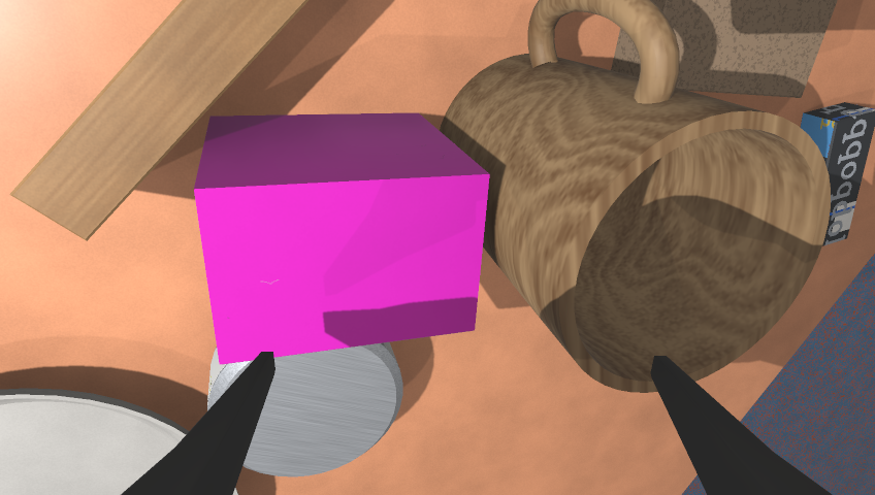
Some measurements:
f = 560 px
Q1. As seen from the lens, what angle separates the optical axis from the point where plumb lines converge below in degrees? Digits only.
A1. 31

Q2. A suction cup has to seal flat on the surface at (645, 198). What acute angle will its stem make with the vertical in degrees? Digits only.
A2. 89

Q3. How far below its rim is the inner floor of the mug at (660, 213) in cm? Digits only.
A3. 11.7

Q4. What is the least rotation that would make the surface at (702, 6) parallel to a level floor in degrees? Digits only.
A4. 0

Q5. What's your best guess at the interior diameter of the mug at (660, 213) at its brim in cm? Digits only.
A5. 8.0

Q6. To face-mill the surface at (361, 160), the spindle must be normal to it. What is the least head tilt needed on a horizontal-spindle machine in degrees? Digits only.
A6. 0

